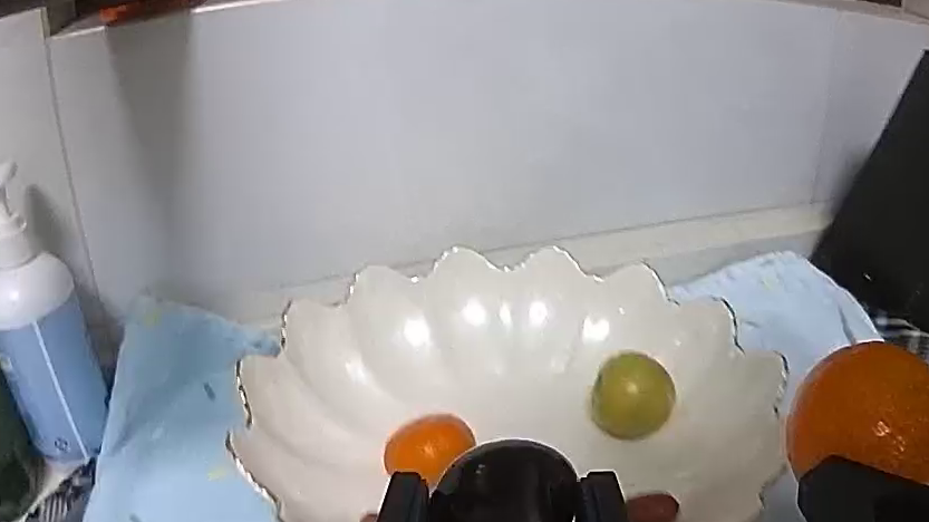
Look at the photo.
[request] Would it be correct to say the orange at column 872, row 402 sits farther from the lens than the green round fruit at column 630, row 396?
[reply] No.
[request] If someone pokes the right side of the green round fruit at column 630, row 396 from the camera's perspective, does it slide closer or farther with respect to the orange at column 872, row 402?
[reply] Farther.
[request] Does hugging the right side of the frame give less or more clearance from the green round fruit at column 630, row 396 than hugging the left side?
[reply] Less.
